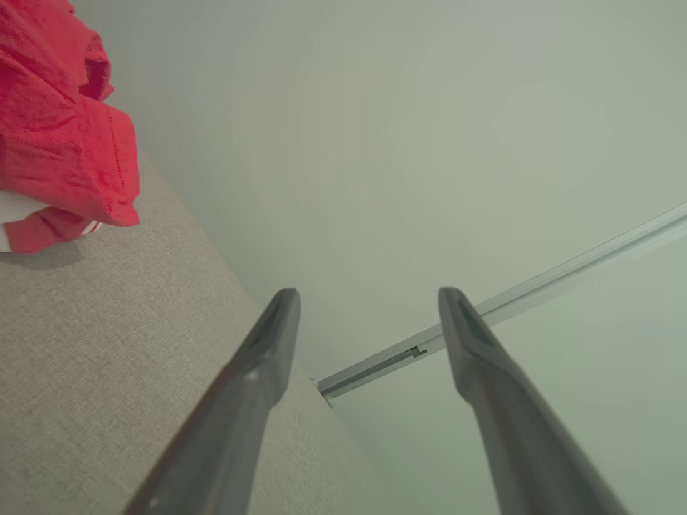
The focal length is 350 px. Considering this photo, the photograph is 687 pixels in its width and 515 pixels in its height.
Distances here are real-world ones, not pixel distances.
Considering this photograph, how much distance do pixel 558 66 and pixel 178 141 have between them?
696mm

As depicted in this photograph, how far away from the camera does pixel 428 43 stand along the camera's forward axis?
599 mm

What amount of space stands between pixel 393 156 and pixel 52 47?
0.560 m

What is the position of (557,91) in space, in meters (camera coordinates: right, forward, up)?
(0.389, 0.610, 0.304)

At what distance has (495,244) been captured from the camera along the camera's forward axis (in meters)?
0.705

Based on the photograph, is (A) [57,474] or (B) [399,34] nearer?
(A) [57,474]

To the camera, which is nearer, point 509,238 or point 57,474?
point 57,474

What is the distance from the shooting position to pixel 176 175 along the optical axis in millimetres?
681

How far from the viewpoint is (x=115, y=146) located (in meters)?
0.220

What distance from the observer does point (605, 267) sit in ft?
2.310

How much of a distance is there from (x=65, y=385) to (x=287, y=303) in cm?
17.3

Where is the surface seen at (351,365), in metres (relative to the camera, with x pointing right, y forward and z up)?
(0.018, 0.802, -0.252)

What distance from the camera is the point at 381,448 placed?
2.881 ft

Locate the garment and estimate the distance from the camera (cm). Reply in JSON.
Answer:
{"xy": [25, 121], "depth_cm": 15.0}

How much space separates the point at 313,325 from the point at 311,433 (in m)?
0.376

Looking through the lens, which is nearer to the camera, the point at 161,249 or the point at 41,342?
the point at 41,342

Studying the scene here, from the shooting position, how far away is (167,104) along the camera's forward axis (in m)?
0.646

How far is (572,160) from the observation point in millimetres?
644
